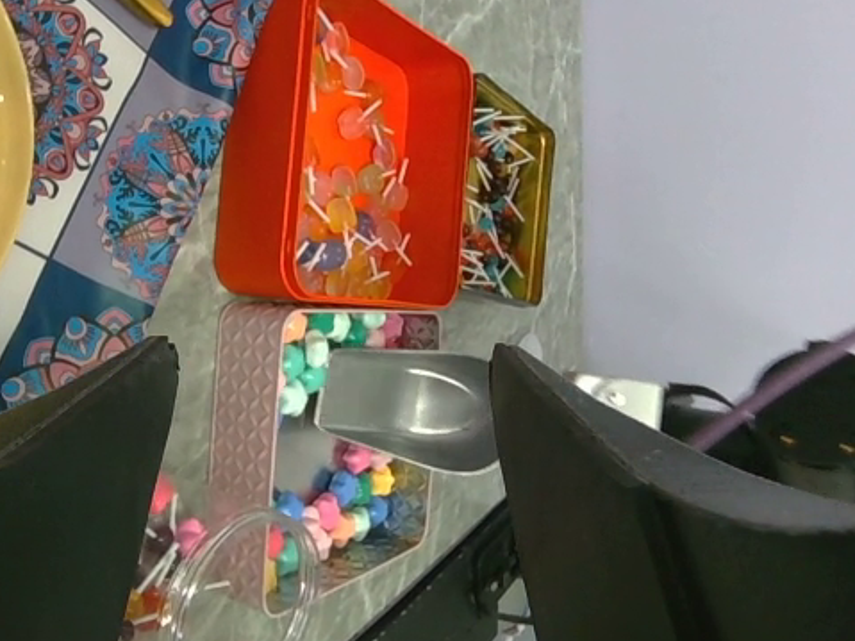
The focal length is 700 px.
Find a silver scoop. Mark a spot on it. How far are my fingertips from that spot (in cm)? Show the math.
Where the fingertips would meet: pixel (331, 359), depth ~ 14.9 cm
Silver scoop: pixel (416, 406), depth ~ 49.4 cm
Ahead = object depth - fingertip depth = 49.4 - 14.9 = 34.5 cm
Right of the fingertips ~ 4.6 cm
Down from the fingertips ~ 7.4 cm
Distance = sqrt(ahead**2 + right**2 + down**2) = sqrt(34.5**2 + 4.6**2 + 7.4**2) = 35.6 cm
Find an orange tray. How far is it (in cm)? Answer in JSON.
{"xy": [423, 75], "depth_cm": 52.8}
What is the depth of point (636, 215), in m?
0.902
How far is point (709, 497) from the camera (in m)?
0.070
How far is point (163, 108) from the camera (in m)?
0.361
